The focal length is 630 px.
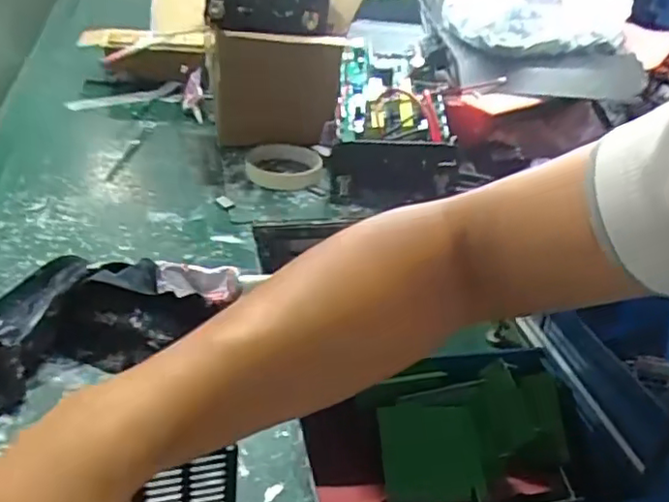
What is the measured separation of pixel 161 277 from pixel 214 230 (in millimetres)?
126

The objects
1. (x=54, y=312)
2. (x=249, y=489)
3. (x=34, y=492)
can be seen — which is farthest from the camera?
(x=54, y=312)

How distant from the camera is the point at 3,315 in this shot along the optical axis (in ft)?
1.489

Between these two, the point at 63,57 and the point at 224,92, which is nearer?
the point at 224,92

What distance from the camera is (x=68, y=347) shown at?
0.432m

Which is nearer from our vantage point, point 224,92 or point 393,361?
point 393,361

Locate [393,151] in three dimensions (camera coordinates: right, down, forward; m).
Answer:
(0.059, -0.100, 0.638)

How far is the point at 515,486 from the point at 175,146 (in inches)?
31.13

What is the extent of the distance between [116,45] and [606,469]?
1048mm

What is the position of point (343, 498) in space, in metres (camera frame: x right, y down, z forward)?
(0.014, 0.412, 1.048)

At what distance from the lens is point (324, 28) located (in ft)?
2.249

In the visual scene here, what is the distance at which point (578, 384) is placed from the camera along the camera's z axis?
3.510 feet

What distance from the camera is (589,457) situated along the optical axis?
3.585 feet

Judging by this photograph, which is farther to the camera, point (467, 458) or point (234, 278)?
point (467, 458)

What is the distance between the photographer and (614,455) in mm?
1085

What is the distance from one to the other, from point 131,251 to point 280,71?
0.770ft

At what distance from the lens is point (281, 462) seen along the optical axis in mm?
385

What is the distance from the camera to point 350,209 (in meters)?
0.651

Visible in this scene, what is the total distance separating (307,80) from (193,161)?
0.165 m

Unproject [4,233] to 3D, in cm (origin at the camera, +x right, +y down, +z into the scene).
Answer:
(-29.6, -1.6, 54.6)

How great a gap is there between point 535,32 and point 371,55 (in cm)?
20.7

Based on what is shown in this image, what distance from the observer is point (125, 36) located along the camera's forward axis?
0.915 metres

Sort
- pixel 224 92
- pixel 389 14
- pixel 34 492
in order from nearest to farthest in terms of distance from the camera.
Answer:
pixel 34 492 < pixel 224 92 < pixel 389 14
